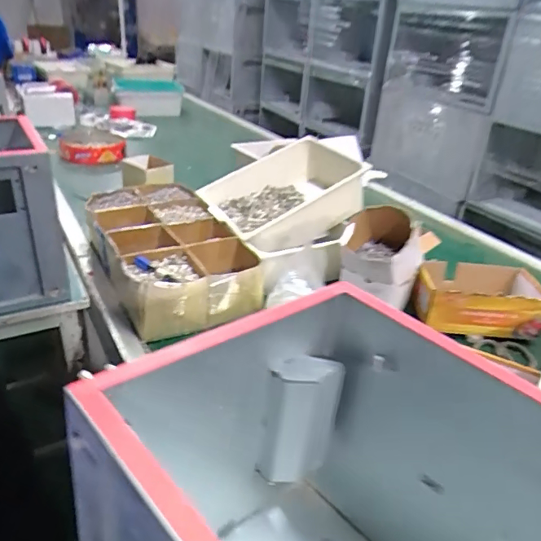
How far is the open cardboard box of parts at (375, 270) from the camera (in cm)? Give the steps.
Opposite edges: (398, 208), (367, 292)
Real size ≈ 18.9 cm
Size in pixels = √((398 − 367)² + (292 − 208)²) = 90 px
Focal length ≈ 490 px
Depth = focal length × real size / size in pixels = 490 × 18.9 / 90 = 102.9 cm
